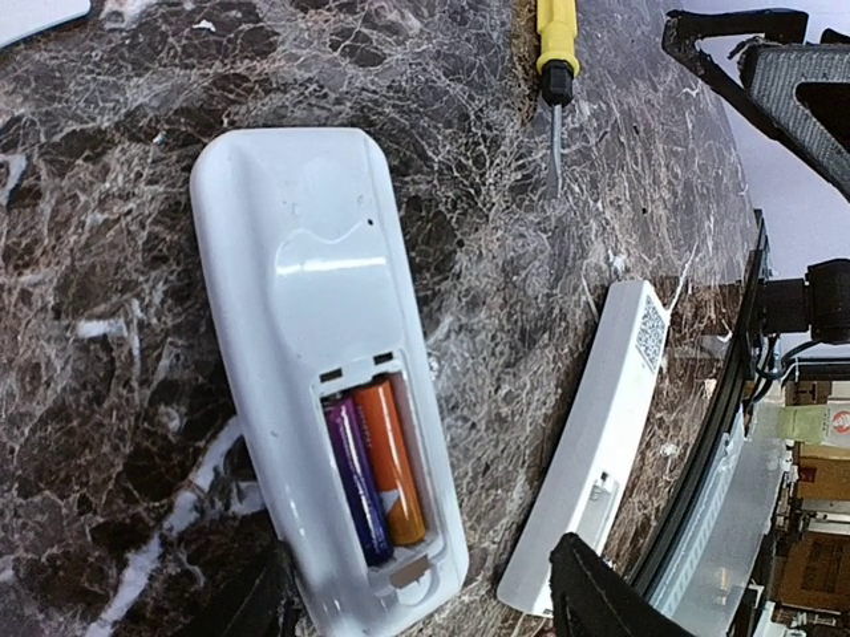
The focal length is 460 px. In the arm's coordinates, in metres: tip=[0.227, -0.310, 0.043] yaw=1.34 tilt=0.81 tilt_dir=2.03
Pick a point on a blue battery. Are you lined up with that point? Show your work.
Blue battery: pixel (340, 412)
Going straight down, the gripper lands at: (393, 545)
Gap right in the picture ≈ -0.014 m
Gap up in the picture ≈ 0.035 m
Picture right, in the arm's axes = (cos(yaw), sin(yaw)) = (cos(1.34), sin(1.34)) = (0.229, 0.973)
Picture up, in the arm's axes = (-sin(yaw), cos(yaw)) = (-0.973, 0.229)
Move = gap right × picture right + gap up × picture up = -0.014 × (0.229, 0.973) + 0.035 × (-0.973, 0.229) = (-0.037, -0.006) m
New position = tip + move = (0.227, -0.310) + (-0.037, -0.006) = (0.190, -0.316) m
Length of the move = √((-0.037)² + (-0.006)²) = 0.037 m
Lined up (within 0.02 m)? 0.037 ≥ 0.02, so no
